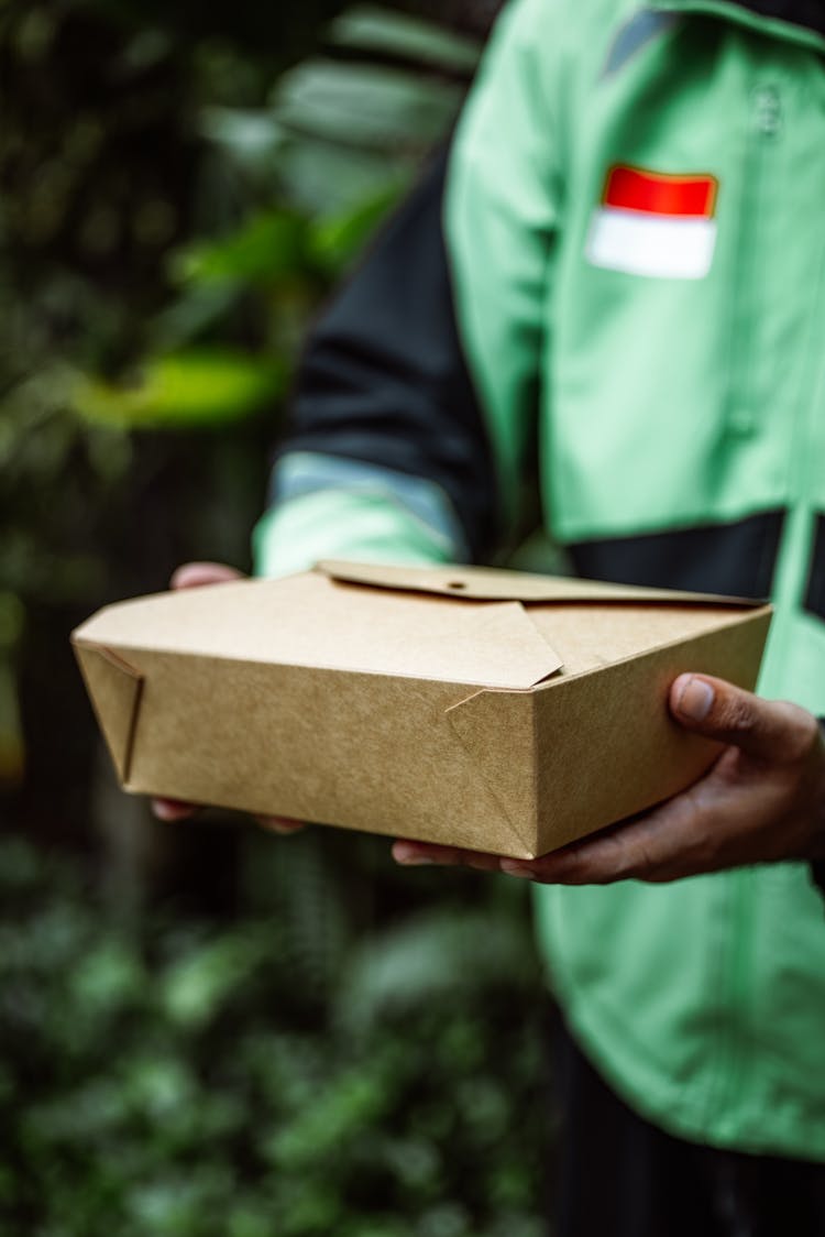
The surface at (783, 159) appears at a camera distance of 76.3cm.
Going straight from the surface at (729, 497) to the kraft paper takeout box located at (415, 697) covers 22.9cm.
The range from the camera to the kraft paper takeout box located at (415, 697) is 61.2cm.
The surface at (625, 104) lies at a distance from the surface at (387, 445) of about 18.3cm.
The depth at the surface at (387, 445) is 84.7cm.
From the viewpoint of this photo, the surface at (625, 104) is 79.2cm away.
